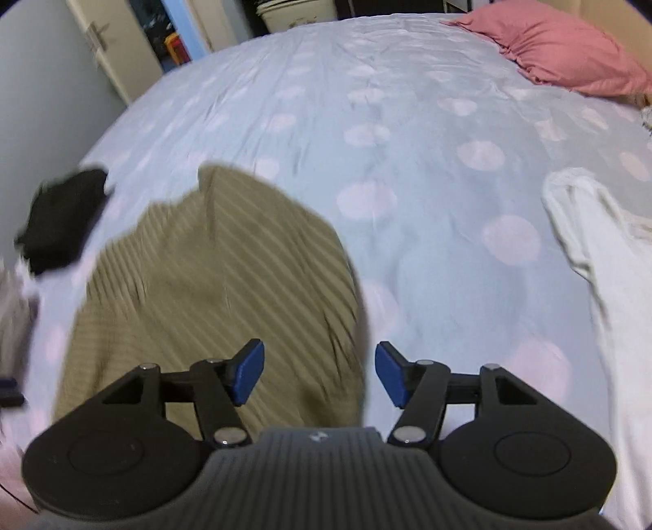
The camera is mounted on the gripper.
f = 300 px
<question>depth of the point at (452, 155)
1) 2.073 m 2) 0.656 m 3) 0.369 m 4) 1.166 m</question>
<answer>3</answer>
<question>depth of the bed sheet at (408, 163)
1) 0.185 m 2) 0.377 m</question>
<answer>2</answer>
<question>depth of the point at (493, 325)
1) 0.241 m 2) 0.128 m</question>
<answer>1</answer>
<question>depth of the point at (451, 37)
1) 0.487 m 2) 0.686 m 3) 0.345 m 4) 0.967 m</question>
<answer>2</answer>
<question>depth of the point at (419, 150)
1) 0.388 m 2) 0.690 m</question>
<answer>1</answer>
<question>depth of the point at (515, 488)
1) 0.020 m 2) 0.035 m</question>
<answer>2</answer>
